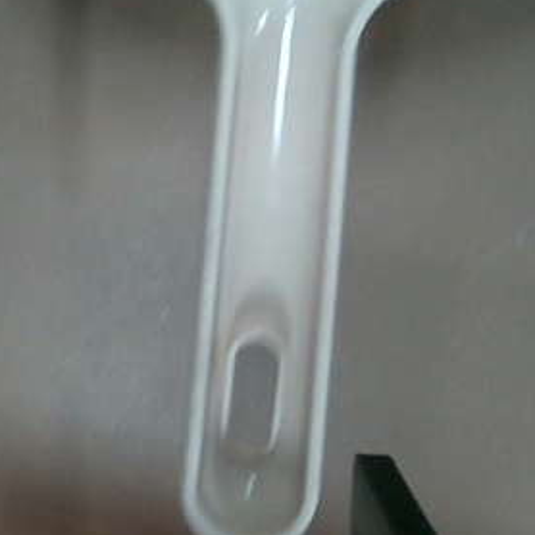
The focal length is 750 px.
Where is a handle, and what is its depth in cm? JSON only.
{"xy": [291, 33], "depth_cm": 17.1}
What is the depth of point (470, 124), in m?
0.232
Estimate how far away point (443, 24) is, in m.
0.223
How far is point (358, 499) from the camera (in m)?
0.145
